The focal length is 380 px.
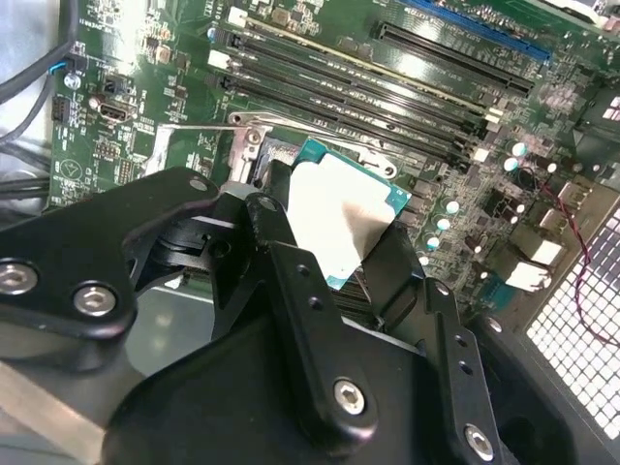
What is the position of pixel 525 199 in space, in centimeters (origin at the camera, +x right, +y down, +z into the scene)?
(14.0, -2.0, 24.6)

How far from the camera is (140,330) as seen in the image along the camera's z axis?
22.2 centimetres

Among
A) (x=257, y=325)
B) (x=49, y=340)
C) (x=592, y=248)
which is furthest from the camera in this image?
(x=592, y=248)

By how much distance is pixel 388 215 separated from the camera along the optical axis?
5.75 inches

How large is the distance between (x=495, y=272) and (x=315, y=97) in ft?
0.540

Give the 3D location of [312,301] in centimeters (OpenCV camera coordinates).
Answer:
(0.1, 1.5, 8.0)

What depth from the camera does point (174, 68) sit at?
0.204 m

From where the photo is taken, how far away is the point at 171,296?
0.840 feet

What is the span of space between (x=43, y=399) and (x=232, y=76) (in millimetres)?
181

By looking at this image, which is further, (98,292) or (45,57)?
(45,57)

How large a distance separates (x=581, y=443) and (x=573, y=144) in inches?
8.15

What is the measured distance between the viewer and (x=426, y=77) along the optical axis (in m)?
0.211

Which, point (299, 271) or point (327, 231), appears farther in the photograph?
point (327, 231)

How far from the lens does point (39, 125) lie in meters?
0.227

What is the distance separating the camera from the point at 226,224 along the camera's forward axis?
4.14 inches

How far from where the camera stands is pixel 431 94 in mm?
214

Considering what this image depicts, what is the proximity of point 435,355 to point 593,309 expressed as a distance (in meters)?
0.174

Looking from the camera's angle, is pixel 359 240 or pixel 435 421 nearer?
pixel 435 421

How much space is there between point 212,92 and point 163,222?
5.72 inches

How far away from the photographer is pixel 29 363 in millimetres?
56

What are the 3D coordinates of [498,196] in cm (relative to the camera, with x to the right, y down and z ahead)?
(11.9, -2.1, 23.8)

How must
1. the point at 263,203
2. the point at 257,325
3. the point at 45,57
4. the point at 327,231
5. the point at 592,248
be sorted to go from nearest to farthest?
the point at 257,325 → the point at 263,203 → the point at 327,231 → the point at 45,57 → the point at 592,248

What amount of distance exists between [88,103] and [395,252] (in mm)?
186
